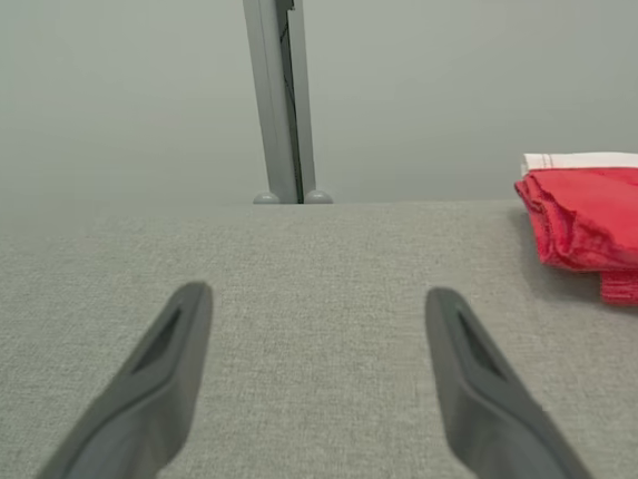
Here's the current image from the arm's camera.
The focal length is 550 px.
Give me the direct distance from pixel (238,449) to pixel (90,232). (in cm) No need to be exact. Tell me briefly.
Estimated: 25 cm.
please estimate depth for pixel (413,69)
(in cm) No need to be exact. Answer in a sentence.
It's about 63 cm away.
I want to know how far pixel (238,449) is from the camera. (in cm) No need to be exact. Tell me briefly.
Depth: 21 cm.
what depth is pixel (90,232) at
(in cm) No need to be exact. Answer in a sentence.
It's about 40 cm away.
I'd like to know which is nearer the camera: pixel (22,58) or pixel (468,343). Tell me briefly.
pixel (468,343)
